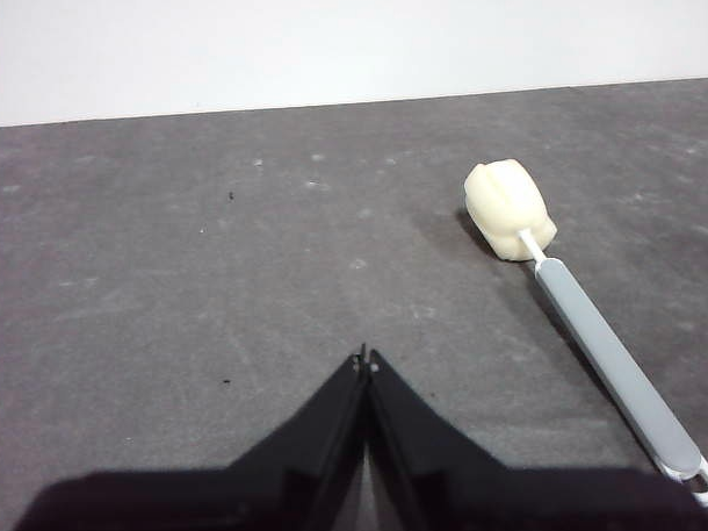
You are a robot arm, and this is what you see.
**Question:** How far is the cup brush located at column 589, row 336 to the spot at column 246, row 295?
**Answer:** approx. 21.7 centimetres

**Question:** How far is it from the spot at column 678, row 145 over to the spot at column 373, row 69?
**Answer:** approx. 38.9 centimetres

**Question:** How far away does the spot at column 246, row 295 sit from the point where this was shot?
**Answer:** approx. 36.3 centimetres

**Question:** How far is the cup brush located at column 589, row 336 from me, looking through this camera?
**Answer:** approx. 29.2 centimetres

